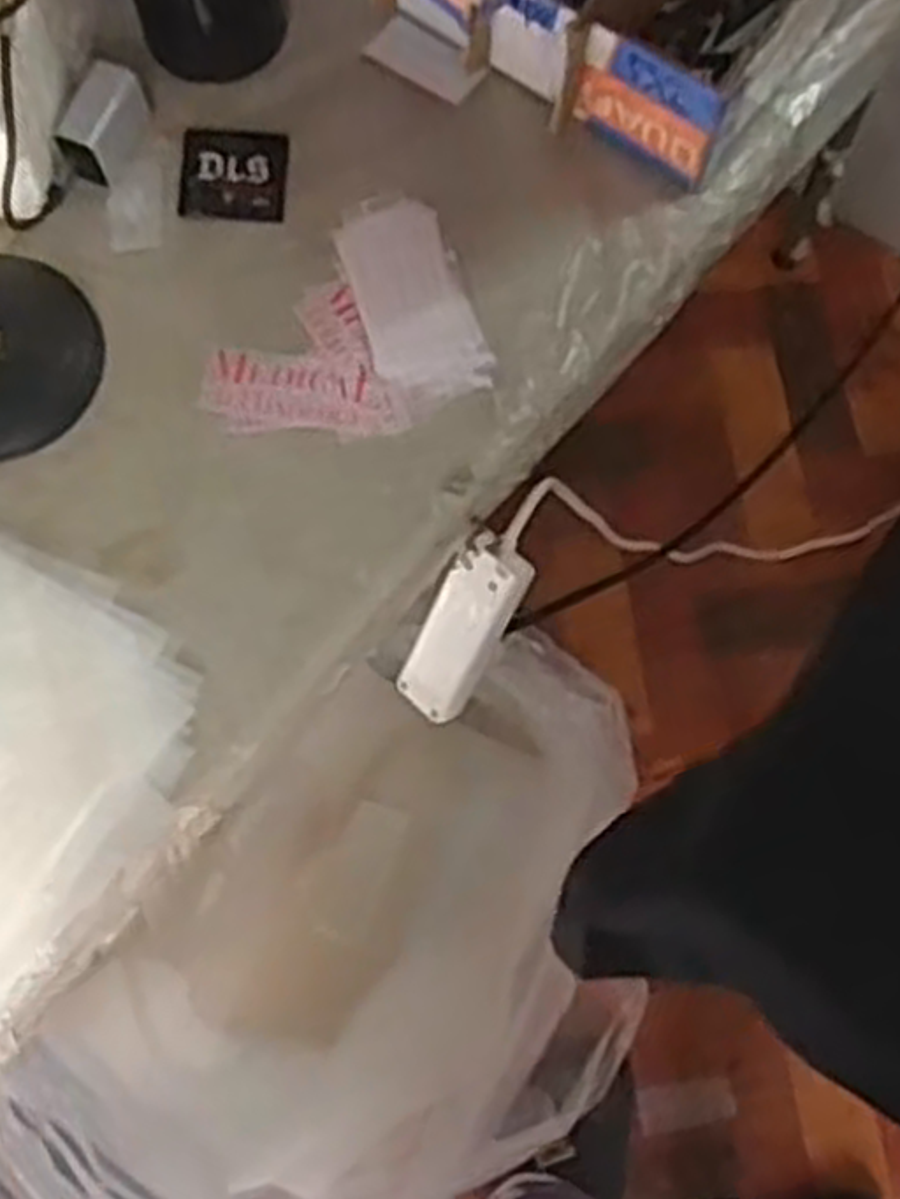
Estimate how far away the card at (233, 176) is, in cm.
72.4
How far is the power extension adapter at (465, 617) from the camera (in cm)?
79.9
